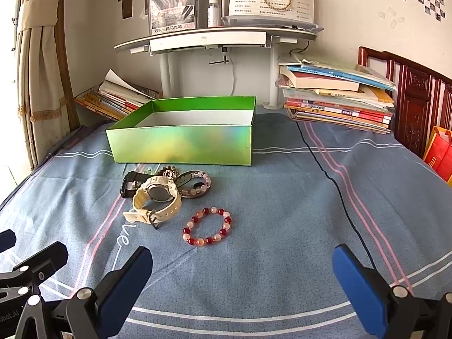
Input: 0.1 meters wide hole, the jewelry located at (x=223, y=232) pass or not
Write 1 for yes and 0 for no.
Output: 1
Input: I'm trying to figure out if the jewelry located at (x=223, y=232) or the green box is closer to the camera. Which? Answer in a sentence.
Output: I'd say the jewelry.
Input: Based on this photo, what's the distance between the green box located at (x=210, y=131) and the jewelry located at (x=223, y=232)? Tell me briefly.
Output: approx 0.166 meters
